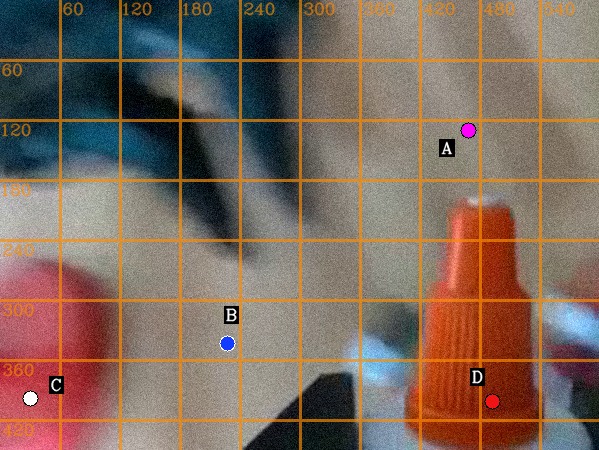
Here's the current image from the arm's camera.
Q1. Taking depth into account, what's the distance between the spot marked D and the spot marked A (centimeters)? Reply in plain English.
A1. Approximately 43.6 centimetres.

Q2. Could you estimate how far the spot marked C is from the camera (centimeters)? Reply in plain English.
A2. Its depth is about 59.2 centimetres.

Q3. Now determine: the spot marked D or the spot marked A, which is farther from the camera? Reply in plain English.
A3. The spot marked A, by depth.

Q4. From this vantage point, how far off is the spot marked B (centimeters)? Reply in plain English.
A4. It's about 54.8 centimetres away.

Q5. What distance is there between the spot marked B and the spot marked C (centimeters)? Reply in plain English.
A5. It comes to 14.8 centimetres.

